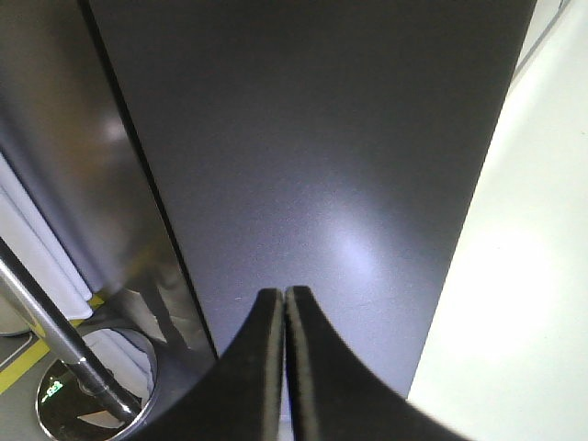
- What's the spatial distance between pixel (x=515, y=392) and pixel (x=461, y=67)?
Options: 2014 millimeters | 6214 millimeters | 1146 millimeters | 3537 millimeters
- 1146 millimeters
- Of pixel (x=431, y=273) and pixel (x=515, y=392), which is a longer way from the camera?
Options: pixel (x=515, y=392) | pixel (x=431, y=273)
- pixel (x=515, y=392)
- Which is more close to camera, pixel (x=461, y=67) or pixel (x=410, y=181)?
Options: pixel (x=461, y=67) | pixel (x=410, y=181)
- pixel (x=461, y=67)
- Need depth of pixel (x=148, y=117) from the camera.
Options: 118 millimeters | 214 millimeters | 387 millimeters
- 387 millimeters
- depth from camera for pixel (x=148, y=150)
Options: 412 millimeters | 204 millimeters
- 412 millimeters
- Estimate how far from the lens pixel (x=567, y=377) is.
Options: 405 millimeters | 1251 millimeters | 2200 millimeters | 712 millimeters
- 1251 millimeters
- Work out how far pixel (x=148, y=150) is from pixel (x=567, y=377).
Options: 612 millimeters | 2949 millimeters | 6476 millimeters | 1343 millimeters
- 1343 millimeters
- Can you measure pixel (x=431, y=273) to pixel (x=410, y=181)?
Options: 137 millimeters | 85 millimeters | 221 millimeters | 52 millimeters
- 221 millimeters
